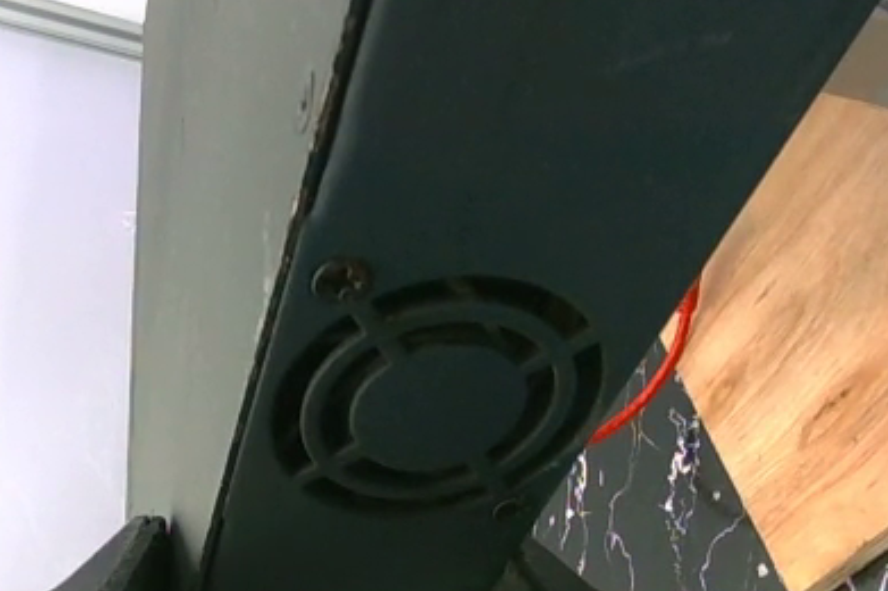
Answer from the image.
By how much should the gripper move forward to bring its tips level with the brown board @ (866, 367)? Approximately 0.170 meters.
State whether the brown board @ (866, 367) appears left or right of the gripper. Right.
